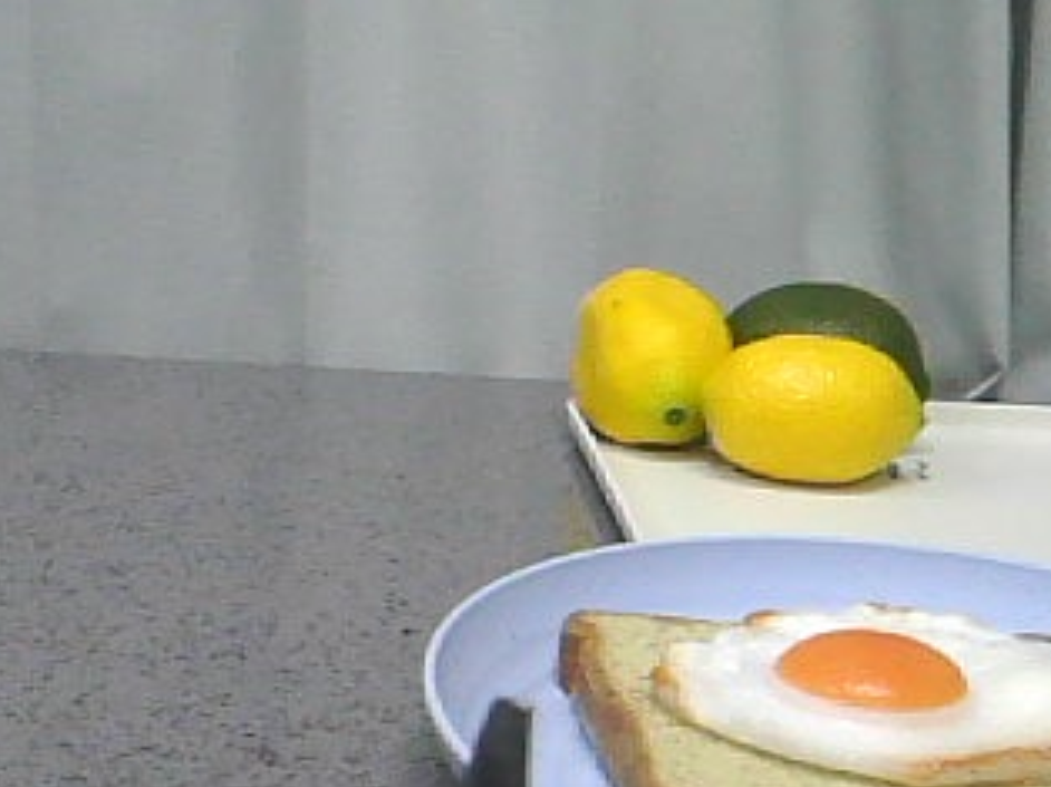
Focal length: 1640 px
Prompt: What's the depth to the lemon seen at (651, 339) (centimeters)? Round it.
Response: 63 cm or so.

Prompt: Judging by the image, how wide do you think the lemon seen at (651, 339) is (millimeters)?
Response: I'd put it at 56 mm.

